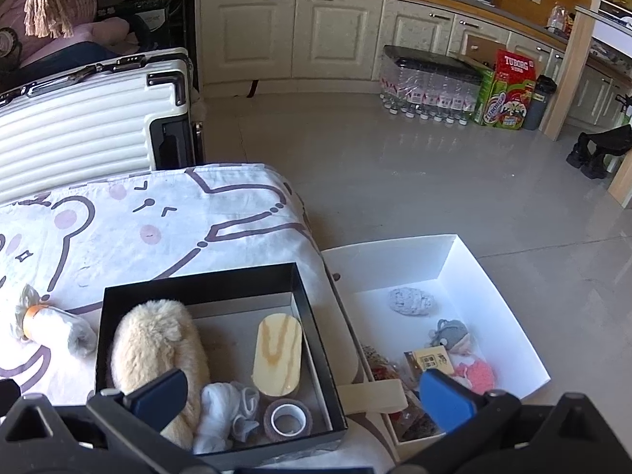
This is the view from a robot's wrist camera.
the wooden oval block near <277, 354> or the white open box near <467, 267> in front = wooden oval block
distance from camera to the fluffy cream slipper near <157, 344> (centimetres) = 28.0
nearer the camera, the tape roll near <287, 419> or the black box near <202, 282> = tape roll
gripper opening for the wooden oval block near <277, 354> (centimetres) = 4.4
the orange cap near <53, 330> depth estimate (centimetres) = 31.1
